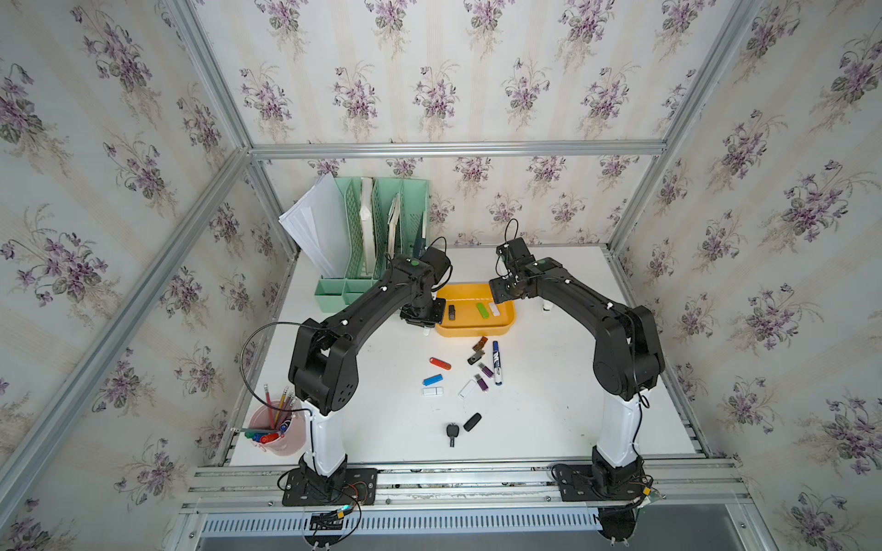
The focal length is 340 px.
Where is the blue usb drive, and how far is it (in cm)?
(437, 379), 91.2 cm
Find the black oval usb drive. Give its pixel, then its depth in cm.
(477, 417), 84.6 cm
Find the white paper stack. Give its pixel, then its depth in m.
(319, 220), 0.960 m
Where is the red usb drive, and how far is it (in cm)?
(438, 362), 94.5 cm
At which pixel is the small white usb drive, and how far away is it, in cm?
(426, 391), 88.2 cm
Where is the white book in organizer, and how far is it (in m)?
(366, 214), 0.945 m
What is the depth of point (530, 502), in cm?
73.3
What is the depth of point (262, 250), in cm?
107.7
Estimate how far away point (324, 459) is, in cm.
60.2
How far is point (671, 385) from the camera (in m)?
0.945
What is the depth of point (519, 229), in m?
1.236
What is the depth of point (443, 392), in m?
0.887
